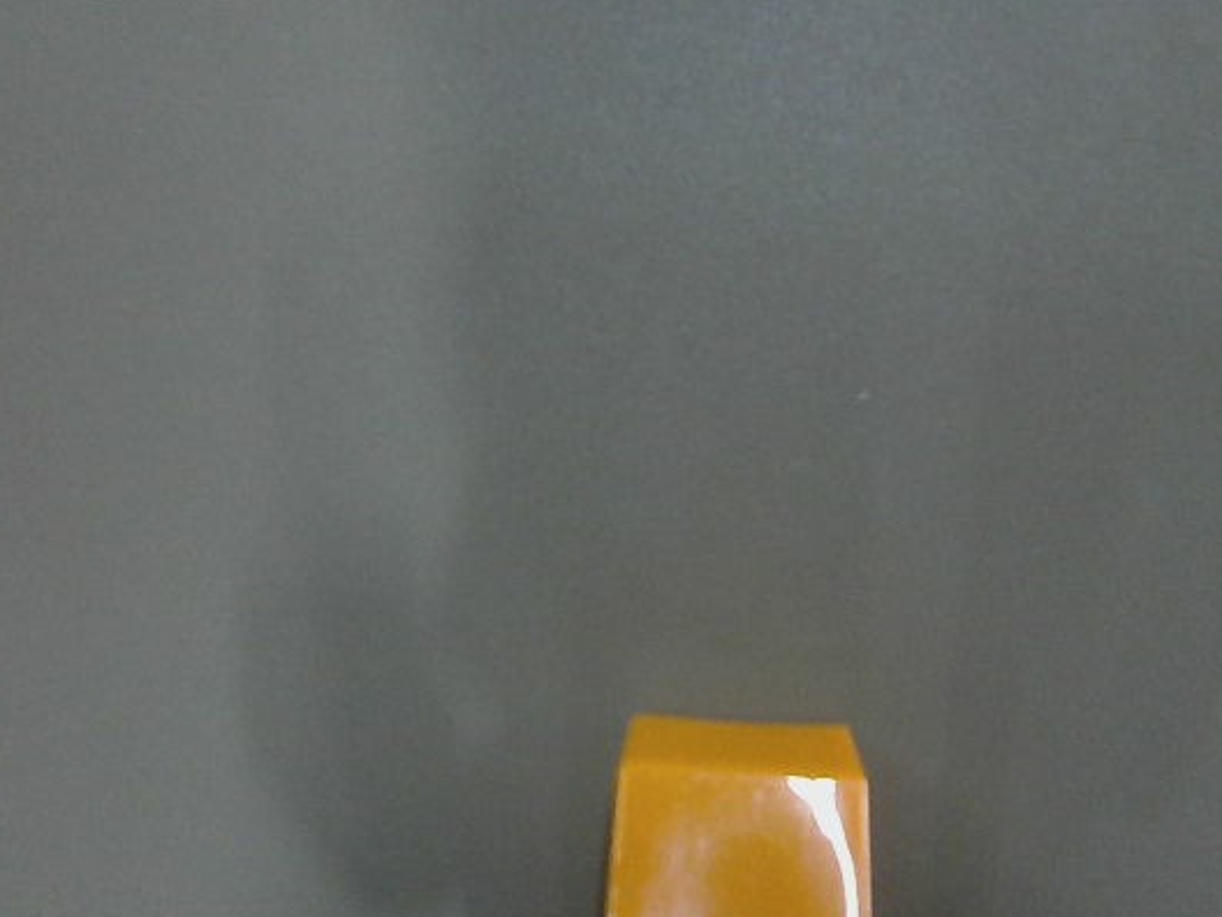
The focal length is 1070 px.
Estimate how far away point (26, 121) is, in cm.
15.0
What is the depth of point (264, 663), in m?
0.153
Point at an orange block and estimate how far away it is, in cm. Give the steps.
Pixel: (737, 885)
Edges: (612, 849), (866, 849)
Apparent span = 866 - 612 = 254 px
True span: about 3.1 cm
Depth = focal length * true span / apparent span = 1070 * 3.1 / 254 = 13.1 cm
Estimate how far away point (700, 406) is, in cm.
14.9
